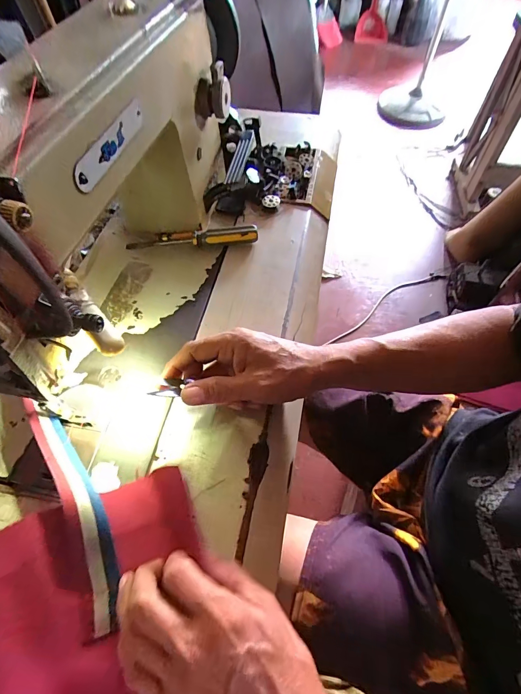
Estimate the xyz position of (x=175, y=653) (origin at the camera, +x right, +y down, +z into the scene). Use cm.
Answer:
(-5.0, 18.0, 20.6)

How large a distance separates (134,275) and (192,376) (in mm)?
194

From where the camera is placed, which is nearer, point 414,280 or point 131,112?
point 131,112

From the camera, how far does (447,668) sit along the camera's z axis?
0.316 m

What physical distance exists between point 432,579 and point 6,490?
0.408 m

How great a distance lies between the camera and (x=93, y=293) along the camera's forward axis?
430mm

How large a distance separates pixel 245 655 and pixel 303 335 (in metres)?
0.285

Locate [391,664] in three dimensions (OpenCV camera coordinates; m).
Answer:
(0.122, 0.294, 0.325)

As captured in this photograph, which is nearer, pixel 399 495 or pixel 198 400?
pixel 198 400

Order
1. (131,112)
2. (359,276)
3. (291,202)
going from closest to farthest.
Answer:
(131,112), (291,202), (359,276)

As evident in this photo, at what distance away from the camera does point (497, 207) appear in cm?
131.7

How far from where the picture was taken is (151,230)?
1.560ft

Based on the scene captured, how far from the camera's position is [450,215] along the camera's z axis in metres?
1.811

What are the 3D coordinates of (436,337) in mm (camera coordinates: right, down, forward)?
(170, -9, 339)

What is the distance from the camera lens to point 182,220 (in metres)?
0.467

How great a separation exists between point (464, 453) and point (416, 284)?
4.040 ft

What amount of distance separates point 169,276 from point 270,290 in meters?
0.127

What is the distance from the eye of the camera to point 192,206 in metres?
0.447

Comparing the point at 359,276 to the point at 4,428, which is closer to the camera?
the point at 4,428

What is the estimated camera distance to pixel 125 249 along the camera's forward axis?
462 millimetres

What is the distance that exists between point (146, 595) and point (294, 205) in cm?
47.0

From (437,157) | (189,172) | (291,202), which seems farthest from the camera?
(437,157)

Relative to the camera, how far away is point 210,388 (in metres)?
0.282
